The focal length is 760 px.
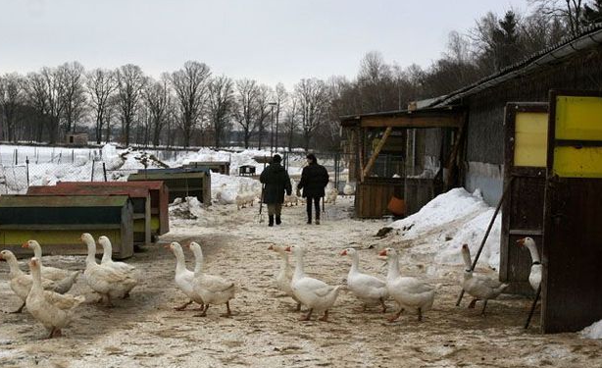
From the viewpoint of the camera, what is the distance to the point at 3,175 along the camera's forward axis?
36254mm

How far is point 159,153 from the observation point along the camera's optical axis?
73238 millimetres

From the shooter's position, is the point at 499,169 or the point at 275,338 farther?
the point at 499,169

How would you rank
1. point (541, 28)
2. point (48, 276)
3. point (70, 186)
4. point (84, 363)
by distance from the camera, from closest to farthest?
point (84, 363), point (48, 276), point (70, 186), point (541, 28)

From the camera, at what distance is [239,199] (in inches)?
1091

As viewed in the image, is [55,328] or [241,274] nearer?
[55,328]

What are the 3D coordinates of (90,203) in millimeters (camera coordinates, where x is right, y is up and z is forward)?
(-3759, -351, 13584)

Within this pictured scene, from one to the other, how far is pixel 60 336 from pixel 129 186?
804 centimetres

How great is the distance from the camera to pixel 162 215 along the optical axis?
16206 mm

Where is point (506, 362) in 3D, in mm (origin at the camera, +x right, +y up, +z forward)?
(1867, -1622, 6966)

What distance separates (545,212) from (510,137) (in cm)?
273

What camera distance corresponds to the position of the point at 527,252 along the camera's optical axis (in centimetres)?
1048

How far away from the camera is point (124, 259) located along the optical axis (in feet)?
46.2

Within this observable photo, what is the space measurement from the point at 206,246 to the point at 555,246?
10001mm

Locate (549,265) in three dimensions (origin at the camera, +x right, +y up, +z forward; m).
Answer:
(2.58, -0.85, 7.97)

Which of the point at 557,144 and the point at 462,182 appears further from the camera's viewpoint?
the point at 462,182

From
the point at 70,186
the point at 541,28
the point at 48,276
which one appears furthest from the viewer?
the point at 541,28

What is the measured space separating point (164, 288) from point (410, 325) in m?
4.21

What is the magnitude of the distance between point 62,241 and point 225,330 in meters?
6.17

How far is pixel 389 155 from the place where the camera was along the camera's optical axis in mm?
35475

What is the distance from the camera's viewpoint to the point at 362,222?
2223 cm

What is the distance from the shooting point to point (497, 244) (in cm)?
1264

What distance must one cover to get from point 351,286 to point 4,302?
4429mm
